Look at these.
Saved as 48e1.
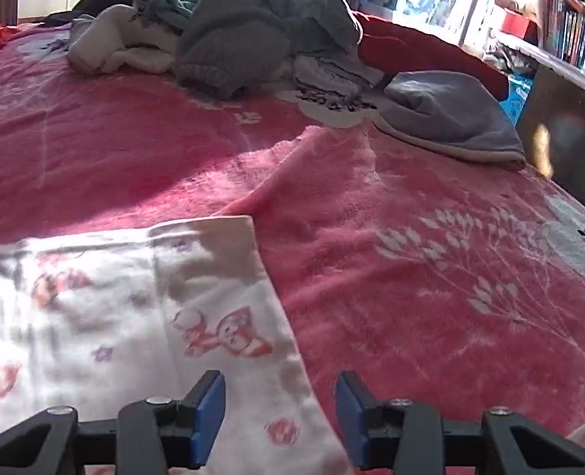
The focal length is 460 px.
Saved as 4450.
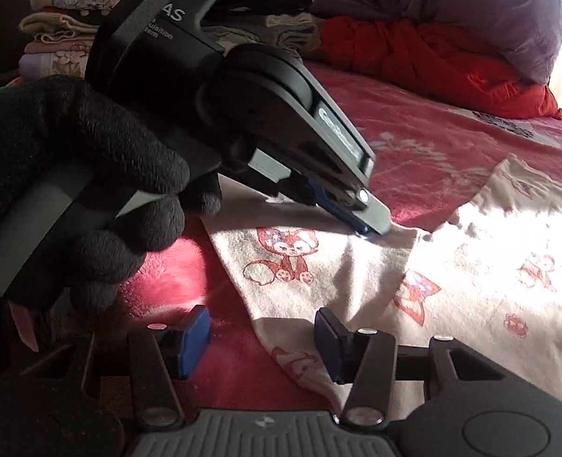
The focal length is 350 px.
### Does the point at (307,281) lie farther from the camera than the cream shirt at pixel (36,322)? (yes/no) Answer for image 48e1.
yes

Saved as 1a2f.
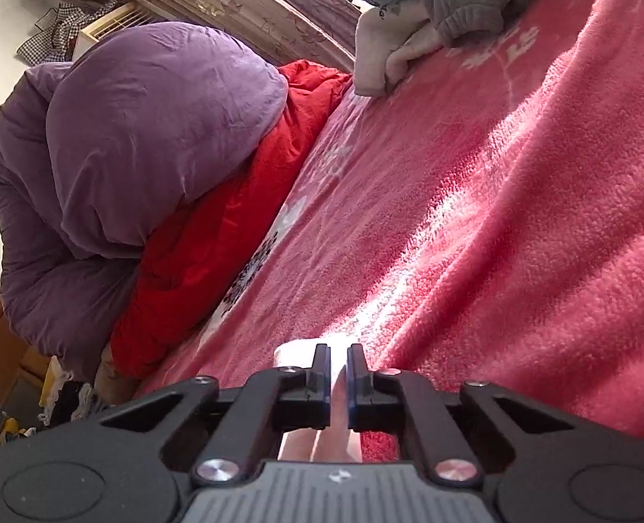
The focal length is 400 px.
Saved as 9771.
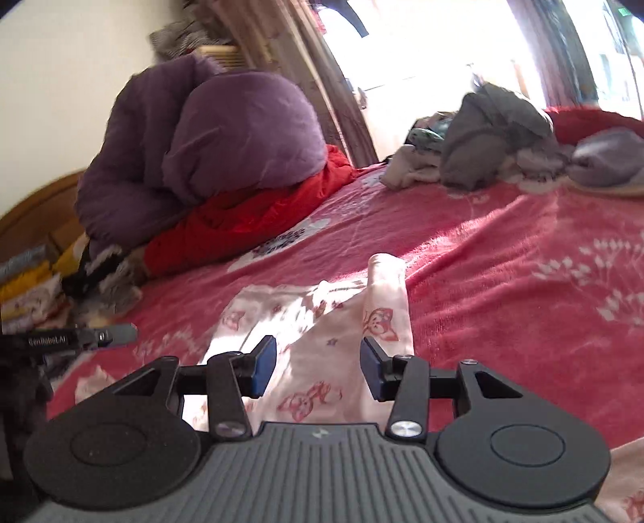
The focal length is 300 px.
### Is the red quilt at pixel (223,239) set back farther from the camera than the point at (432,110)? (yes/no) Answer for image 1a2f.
yes

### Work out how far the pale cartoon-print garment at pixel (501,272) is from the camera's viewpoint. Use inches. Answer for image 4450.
8

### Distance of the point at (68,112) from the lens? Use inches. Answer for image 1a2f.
21

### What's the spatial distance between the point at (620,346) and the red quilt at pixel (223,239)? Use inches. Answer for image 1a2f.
22

